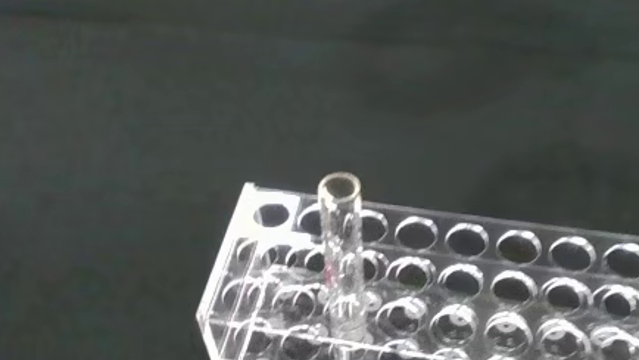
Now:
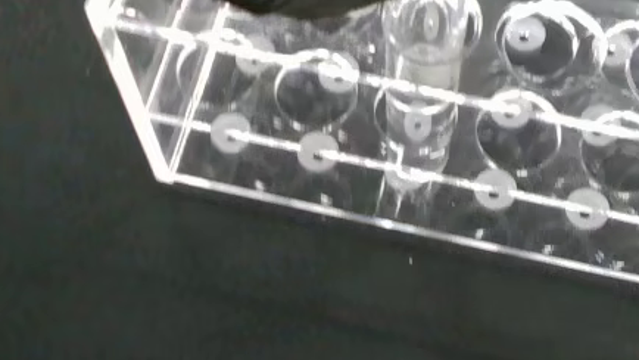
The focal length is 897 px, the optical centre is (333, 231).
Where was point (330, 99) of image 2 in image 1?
[312, 347]
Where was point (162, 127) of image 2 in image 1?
out of view
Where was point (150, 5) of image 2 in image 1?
[222, 310]
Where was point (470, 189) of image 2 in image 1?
out of view
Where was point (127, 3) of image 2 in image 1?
[212, 309]
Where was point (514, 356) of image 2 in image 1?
out of view
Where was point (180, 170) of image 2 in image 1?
out of view
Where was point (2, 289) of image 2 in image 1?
out of view
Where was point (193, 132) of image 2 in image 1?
out of view
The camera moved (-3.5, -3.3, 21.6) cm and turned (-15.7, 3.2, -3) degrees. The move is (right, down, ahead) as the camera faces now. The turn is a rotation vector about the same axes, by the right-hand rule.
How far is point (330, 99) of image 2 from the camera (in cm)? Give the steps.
Same point in image 1: (312, 347)
Lens distortion: small
Without the rotation = (312, 347) rotated by (15.7, -3.2, 3) degrees = (262, 97)
Disparity in x = 262 − 330 = -68 px
Pixels from centre = 262 − 333 = -71 px
Depth = (focal length × move right − pixels from centre × move ahead) / disparity = (897 × (-3.5) − (-71) × 21.6) / (-68) = (-3139.5 − (-1533.6)) / (-68) = -1605.9 / (-68) = 23.6 cm
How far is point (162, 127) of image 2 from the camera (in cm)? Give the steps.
Same point in image 1: out of view, so can't triangulate
Estimated depth ≈ 22.3 cm
